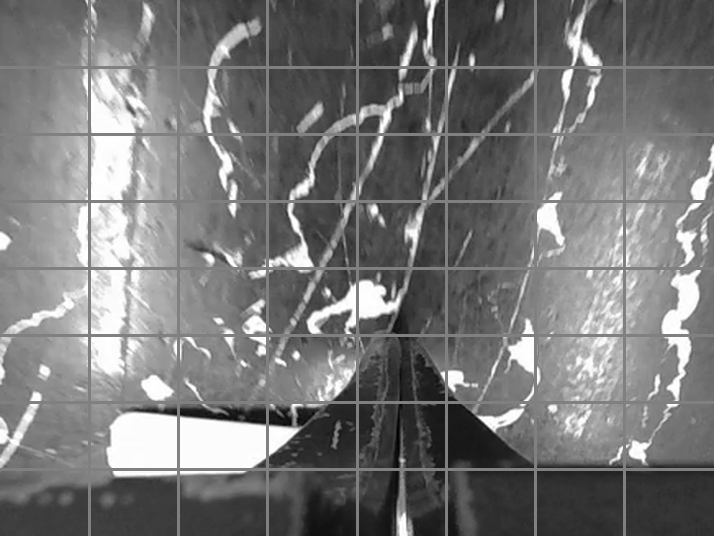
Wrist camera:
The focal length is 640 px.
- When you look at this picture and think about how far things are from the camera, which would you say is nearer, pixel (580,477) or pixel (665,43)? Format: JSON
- {"answer": "pixel (580,477)"}
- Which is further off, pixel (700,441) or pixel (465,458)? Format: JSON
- {"answer": "pixel (700,441)"}
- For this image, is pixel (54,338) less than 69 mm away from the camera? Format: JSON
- {"answer": false}
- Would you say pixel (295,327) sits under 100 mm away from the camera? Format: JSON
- {"answer": false}
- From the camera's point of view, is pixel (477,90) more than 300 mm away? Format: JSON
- {"answer": false}
